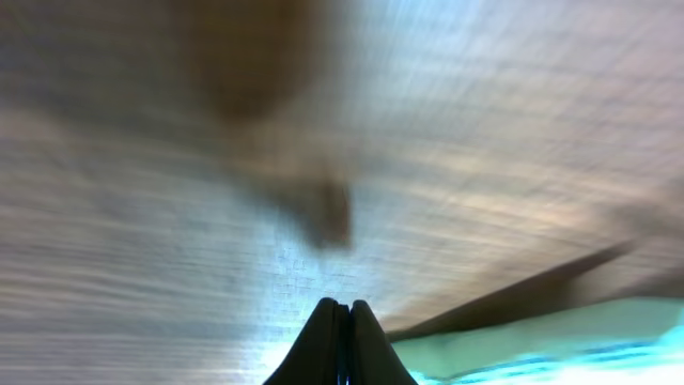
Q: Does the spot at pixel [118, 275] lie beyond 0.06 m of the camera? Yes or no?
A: yes
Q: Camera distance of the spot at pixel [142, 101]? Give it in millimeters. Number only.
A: 76
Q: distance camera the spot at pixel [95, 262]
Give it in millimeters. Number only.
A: 98
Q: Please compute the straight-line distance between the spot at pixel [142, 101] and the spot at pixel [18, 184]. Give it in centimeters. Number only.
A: 4.0
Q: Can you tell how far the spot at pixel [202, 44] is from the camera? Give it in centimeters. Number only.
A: 7.2
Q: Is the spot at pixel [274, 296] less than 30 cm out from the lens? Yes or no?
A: yes
